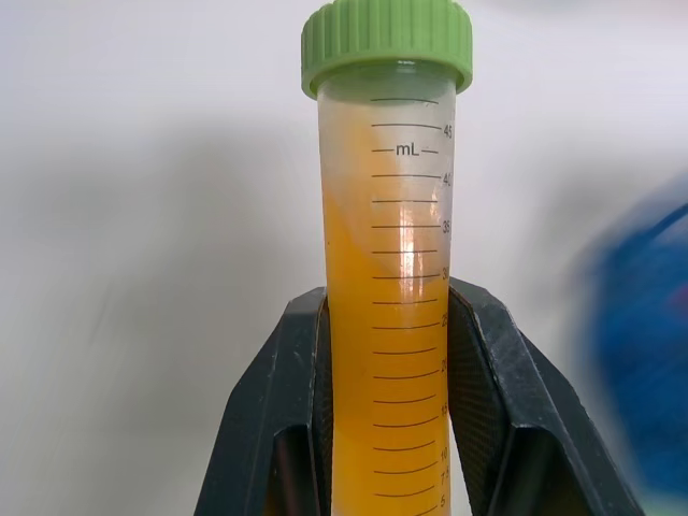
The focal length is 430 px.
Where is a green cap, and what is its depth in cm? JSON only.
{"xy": [349, 31], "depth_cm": 7.2}
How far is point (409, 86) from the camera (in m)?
0.074
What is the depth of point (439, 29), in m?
0.073
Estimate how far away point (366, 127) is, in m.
0.076
